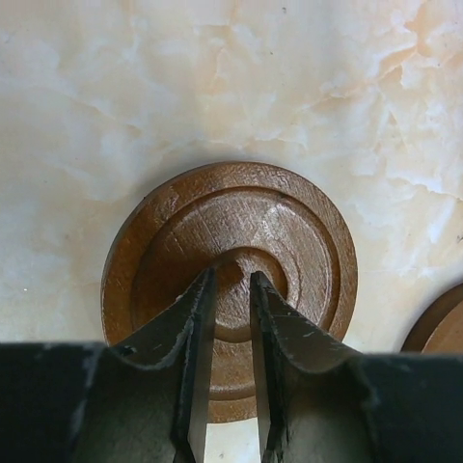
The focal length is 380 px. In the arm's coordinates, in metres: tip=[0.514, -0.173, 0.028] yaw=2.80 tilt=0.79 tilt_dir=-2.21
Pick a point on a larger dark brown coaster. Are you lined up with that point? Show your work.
Larger dark brown coaster: at (238, 217)
Going straight down, the gripper lands at: (230, 278)
Gap right in the picture ≈ 0.004 m
Gap up in the picture ≈ 0.025 m
Picture right, in the arm's axes = (cos(yaw), sin(yaw)) = (cos(2.80), sin(2.80)) = (-0.942, 0.335)
Picture up, in the arm's axes = (-sin(yaw), cos(yaw)) = (-0.335, -0.942)
Move = gap right * picture right + gap up * picture up = 0.004 * (-0.942, 0.335) + 0.025 * (-0.335, -0.942) = (-0.012, -0.022) m
New position = tip + move = (0.514, -0.173) + (-0.012, -0.022) = (0.502, -0.195) m
Distance to move = sqrt((-0.012)^2 + (-0.022)^2) = 0.025 m
Lined up (within 0.02 m)? 0.025 >= 0.02, so no
